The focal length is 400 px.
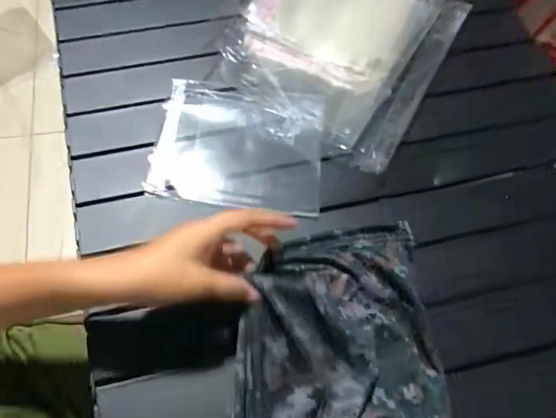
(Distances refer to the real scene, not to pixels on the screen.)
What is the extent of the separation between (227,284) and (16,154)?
33.67 inches

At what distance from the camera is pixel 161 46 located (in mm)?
501

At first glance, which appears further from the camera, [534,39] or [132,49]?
[534,39]

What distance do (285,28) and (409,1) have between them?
167mm

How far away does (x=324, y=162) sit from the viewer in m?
0.454

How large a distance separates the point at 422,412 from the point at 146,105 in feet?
1.343

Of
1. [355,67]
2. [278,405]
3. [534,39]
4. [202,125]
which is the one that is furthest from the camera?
[534,39]

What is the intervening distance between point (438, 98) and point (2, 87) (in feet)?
3.288

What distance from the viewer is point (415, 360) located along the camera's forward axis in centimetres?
36.1

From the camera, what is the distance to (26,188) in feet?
3.061

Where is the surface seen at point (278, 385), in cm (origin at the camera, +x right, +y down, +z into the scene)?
(0.0, 14.2, 31.7)

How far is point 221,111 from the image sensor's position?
0.461 meters

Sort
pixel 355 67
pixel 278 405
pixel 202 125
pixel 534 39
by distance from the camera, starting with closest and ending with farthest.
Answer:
pixel 278 405, pixel 202 125, pixel 355 67, pixel 534 39

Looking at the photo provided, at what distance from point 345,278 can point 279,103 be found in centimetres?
21.6

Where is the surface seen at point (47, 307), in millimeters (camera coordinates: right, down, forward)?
(-173, 74, 276)

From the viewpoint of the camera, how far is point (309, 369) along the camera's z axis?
317 mm

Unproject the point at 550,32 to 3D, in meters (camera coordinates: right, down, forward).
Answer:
(0.458, -0.297, 0.801)

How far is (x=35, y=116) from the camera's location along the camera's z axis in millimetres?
906

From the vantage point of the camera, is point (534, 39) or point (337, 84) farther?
point (534, 39)

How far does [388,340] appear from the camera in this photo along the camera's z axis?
36.4 cm

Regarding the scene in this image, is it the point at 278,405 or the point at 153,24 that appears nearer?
the point at 278,405

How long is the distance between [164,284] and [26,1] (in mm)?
1260

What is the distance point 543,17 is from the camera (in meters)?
0.788
